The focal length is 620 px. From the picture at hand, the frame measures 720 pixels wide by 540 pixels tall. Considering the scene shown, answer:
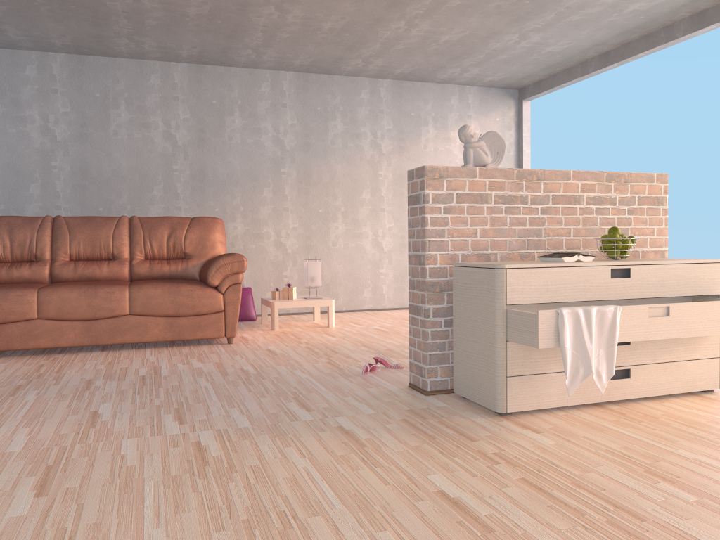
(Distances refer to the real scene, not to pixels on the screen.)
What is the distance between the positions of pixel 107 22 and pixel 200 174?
1.60 metres

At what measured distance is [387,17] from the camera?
486 centimetres

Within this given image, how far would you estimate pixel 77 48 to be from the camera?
551 cm

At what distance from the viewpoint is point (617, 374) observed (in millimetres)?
2699

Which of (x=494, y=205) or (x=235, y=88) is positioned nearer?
(x=494, y=205)

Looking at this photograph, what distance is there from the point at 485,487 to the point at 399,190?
5.17 meters

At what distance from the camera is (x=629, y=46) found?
5.52 m

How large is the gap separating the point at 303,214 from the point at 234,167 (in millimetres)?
827

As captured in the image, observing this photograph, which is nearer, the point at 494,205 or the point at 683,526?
the point at 683,526

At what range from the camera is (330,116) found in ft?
21.2

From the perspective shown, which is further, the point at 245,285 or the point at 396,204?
the point at 396,204

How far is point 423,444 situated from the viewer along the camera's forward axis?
2.17 m

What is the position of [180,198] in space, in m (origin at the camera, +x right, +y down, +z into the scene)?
(-1.73, -0.69, 6.00)

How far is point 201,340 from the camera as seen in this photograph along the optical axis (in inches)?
184

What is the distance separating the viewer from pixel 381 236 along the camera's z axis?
6.69 metres

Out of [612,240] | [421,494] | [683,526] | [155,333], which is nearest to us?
[683,526]

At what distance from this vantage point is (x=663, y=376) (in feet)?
9.00

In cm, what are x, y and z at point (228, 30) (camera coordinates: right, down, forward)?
(-107, -196, 510)

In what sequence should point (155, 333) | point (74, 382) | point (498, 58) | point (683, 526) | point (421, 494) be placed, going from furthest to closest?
point (498, 58) > point (155, 333) > point (74, 382) > point (421, 494) > point (683, 526)

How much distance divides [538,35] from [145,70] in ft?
11.8

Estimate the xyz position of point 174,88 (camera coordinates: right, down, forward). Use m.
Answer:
(-1.77, -1.73, 5.96)

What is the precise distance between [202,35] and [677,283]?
13.7ft

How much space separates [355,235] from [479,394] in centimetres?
409
